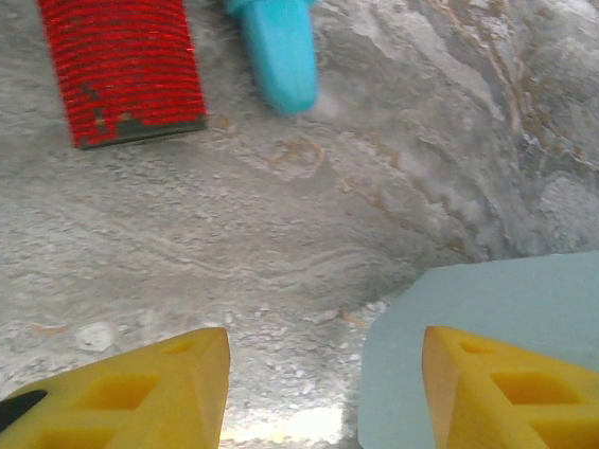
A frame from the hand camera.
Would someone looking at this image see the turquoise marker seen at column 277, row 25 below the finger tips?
no
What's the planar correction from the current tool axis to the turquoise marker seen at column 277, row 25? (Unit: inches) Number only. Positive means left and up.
+0.6, +2.5
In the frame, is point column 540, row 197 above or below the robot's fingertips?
above
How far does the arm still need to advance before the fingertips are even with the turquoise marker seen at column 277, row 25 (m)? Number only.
0.074
